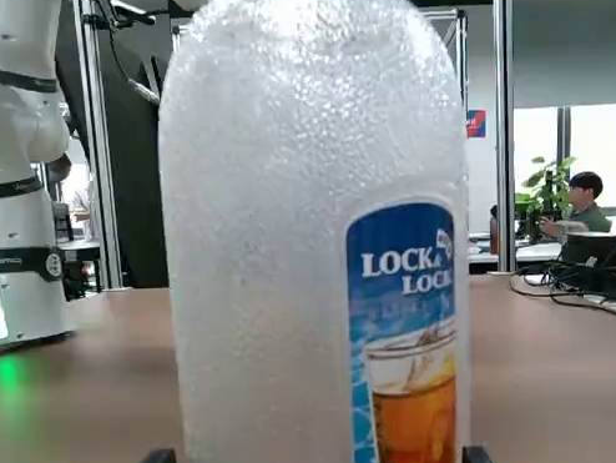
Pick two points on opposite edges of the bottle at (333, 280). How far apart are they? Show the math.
True size: about 7.7 cm
Edge pixels: (171, 284), (465, 278)
Apparent size = sqrt((465 - 171)^2 + (284 - 278)^2) = 294 px
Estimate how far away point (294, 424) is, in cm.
11.5
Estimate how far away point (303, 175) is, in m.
0.10
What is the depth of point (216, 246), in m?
0.11
